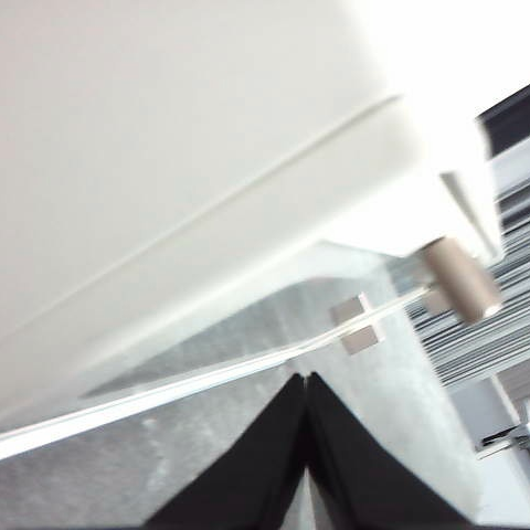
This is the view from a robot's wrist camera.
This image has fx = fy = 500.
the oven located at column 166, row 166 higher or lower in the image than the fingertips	Higher.
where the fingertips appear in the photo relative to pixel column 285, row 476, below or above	Above.
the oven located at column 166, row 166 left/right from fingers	3 centimeters to the left.
